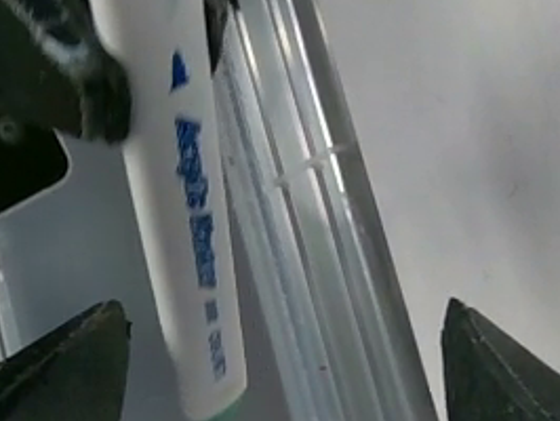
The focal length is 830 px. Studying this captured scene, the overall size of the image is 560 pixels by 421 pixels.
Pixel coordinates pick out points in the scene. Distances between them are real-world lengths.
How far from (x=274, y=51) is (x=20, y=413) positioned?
1.114 ft

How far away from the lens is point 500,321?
327 millimetres

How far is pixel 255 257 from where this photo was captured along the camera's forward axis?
0.455 meters

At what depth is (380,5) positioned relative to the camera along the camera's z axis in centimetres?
36.0

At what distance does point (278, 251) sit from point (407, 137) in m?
0.112

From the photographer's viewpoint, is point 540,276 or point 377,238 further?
point 377,238

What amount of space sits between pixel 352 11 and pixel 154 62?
293mm

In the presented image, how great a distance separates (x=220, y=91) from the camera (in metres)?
0.461

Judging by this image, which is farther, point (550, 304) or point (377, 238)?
point (377, 238)

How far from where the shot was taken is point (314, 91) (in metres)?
0.399

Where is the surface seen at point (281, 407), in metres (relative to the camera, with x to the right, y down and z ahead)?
(0.001, 0.108, 0.456)

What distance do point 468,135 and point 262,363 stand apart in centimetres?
19.7

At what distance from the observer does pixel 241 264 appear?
1.536ft

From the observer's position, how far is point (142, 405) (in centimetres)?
60.0

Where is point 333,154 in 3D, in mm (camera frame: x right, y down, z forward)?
(26, -26, 394)

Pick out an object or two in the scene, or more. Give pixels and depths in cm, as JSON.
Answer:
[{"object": "pen", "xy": [158, 118], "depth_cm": 9.9}]

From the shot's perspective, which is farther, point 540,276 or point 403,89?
point 403,89

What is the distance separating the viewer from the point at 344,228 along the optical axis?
1.295ft
